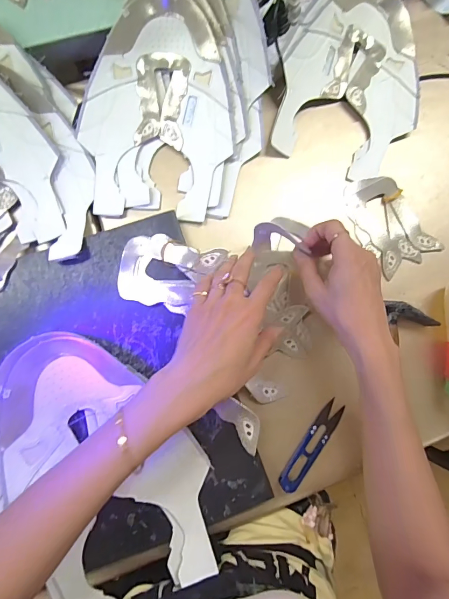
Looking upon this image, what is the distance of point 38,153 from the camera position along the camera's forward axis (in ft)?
1.299

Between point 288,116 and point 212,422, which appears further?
point 288,116

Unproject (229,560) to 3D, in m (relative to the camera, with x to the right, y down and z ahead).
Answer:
(0.005, 0.241, 0.360)

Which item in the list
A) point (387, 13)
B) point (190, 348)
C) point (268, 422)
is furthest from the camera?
point (387, 13)

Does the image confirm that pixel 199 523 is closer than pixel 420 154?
Yes

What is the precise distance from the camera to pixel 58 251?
370mm

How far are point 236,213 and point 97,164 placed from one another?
0.171 m

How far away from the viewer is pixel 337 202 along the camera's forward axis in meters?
0.422

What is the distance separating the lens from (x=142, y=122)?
410 mm

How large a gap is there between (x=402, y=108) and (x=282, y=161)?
0.554 feet

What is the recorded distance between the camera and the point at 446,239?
1.372 ft

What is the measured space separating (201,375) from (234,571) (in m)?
0.182

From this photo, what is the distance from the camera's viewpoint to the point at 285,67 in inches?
15.41

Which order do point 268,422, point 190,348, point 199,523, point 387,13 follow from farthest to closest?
point 387,13, point 268,422, point 199,523, point 190,348

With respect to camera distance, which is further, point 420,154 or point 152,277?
point 420,154

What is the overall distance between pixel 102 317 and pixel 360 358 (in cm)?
25.2

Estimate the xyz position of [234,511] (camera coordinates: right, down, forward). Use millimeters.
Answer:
(10, 198, 361)

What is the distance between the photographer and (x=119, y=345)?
0.373m

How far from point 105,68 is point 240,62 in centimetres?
15.8

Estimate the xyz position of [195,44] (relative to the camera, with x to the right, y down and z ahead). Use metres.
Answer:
(-0.034, -0.296, 0.390)

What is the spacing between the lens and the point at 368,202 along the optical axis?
16.55 inches

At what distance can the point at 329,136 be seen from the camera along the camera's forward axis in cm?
42.8

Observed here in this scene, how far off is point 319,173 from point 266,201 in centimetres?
7.5
